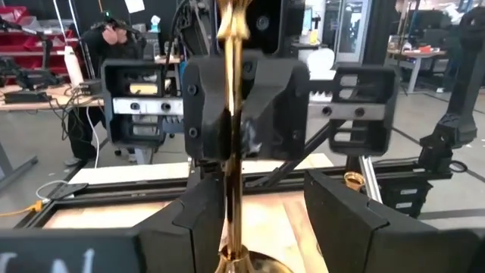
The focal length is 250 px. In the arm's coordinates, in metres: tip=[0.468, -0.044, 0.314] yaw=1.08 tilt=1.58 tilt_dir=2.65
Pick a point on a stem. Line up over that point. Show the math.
Stem: pixel (230, 114)
Spot straight below the gripper: (267, 181)
Offset right in the image ≈ -0.017 m
Offset up in the image ≈ 0.006 m
Image right, in the arm's axes = (cos(yaw), sin(yaw)) = (cos(1.08), sin(1.08)) = (0.471, 0.882)
Image up, in the arm's axes = (-sin(yaw), cos(yaw)) = (-0.882, 0.471)
Move = offset right * image right + offset up * image up = -0.017 * (0.471, 0.882) + 0.006 * (-0.882, 0.471) = (-0.013, -0.012) m
New position = tip + move = (0.468, -0.044) + (-0.013, -0.012) = (0.455, -0.056) m
Distance to move = sqrt((-0.013)^2 + (-0.012)^2) = 0.018 m
Already lined up (within 0.02 m)? 0.018 < 0.02, so yes
